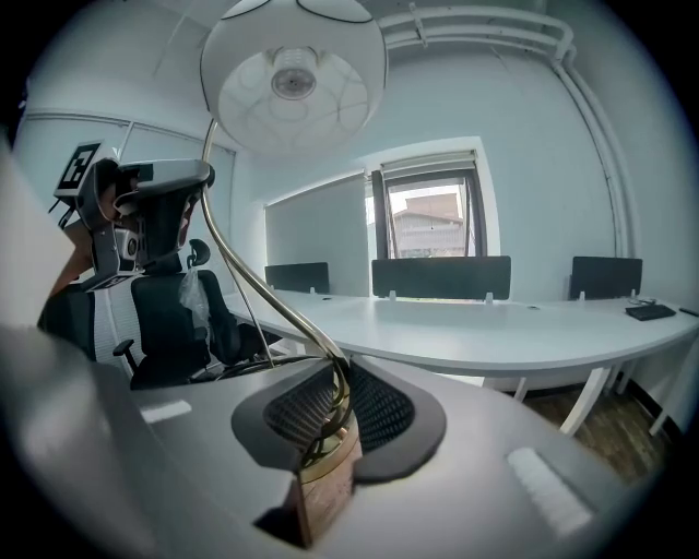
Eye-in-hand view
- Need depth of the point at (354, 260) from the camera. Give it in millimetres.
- approx. 1282mm
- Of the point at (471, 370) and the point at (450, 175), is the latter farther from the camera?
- yes
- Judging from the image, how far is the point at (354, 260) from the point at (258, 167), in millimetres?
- approx. 1556mm
